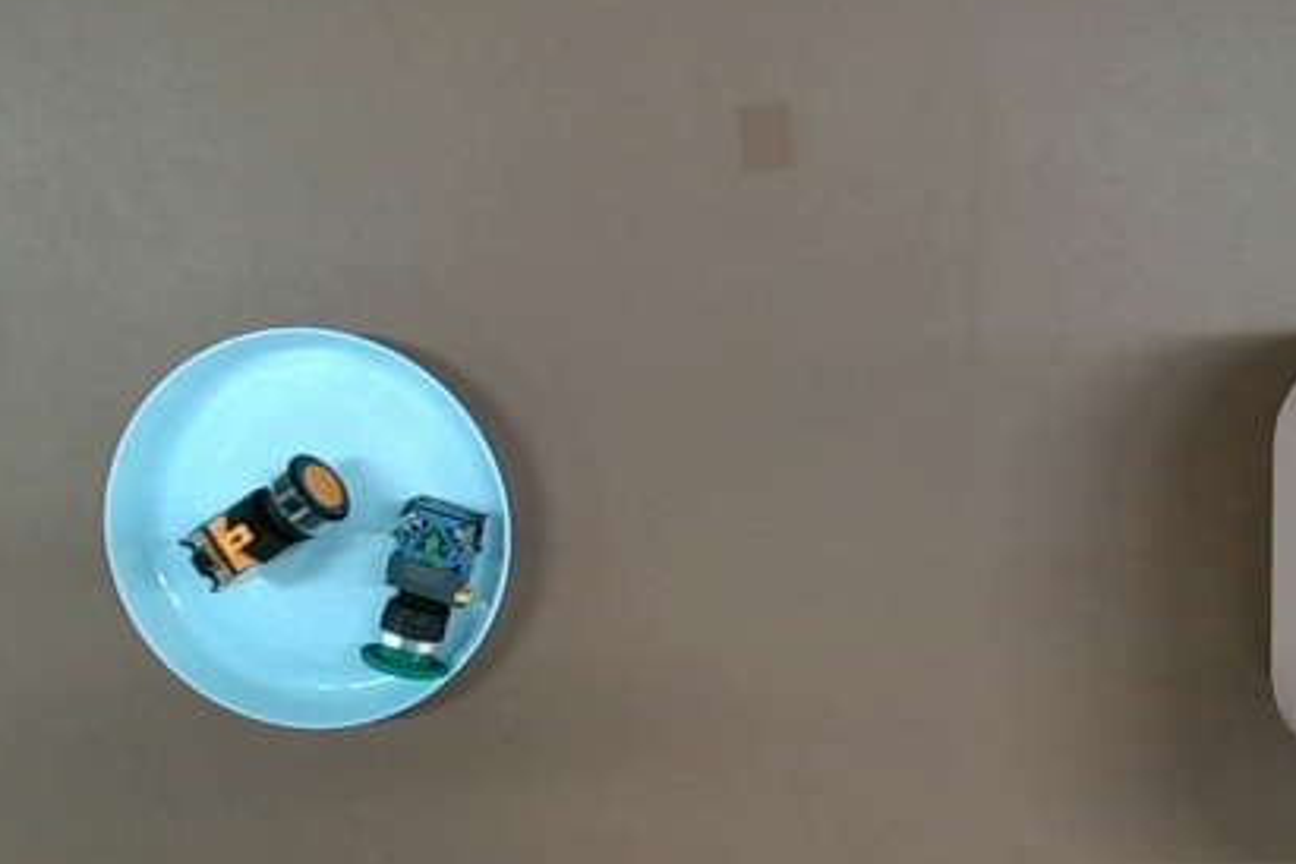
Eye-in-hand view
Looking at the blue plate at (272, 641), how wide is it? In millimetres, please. 185 millimetres
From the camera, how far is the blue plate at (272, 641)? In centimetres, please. 57.5 centimetres
